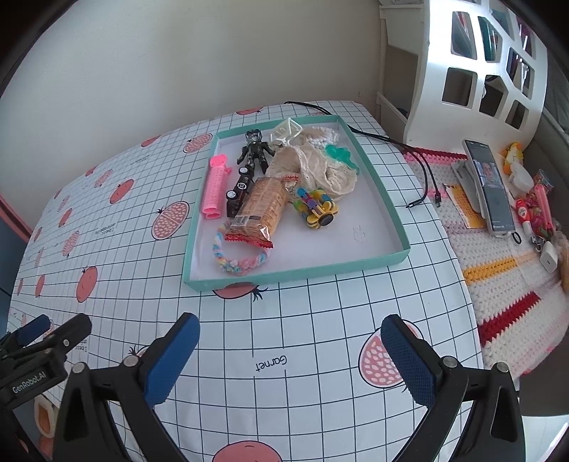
Range to the teal tray at 388,199 in meters? Digits only. -> 0.227
Range to the spot at 462,267 in meters? Digits only. -> 0.203
Range to the spot at 196,132 in meters? Digits only. -> 0.427
Range to the spot at 349,119 in meters? Digits only. -> 0.381
Range to the spot at 309,236 in meters? Digits only. -> 0.241
Range to the spot at 286,332 in meters? Digits only. -> 0.195
Report the depth value at the spot at 295,419. [meters] Digits only. -> 0.151
Where along the depth axis is the spot at 314,215, counting from the camera in meters? Digits only. -> 0.225
